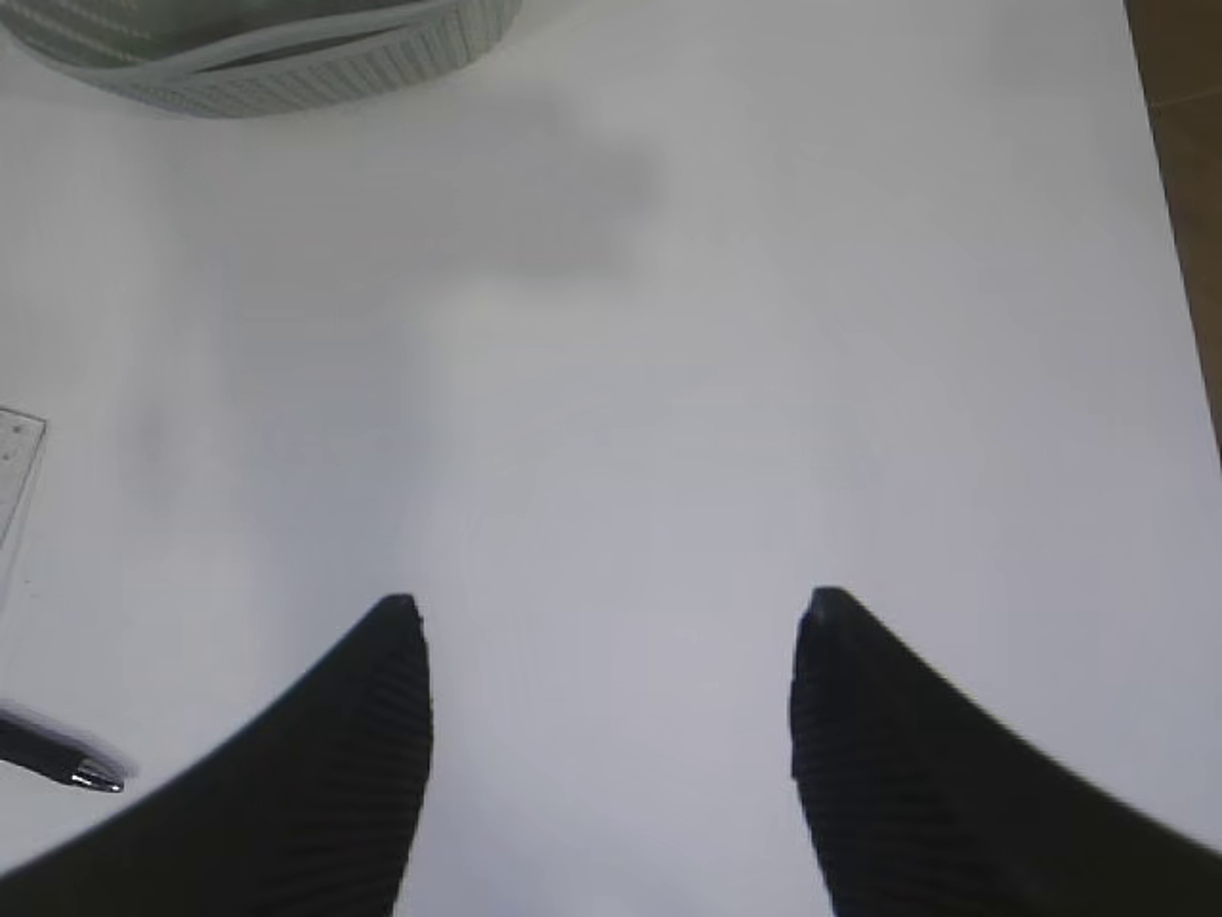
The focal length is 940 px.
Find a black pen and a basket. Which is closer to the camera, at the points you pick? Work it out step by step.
Black pen: pixel (27, 749), depth ≈ 32.8 cm
Basket: pixel (316, 62), depth ≈ 25.0 cm
Depths: 25.0 < 32.8
Closer to the camera: basket
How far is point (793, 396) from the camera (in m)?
0.336
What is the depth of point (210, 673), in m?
0.337
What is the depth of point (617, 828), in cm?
34.3
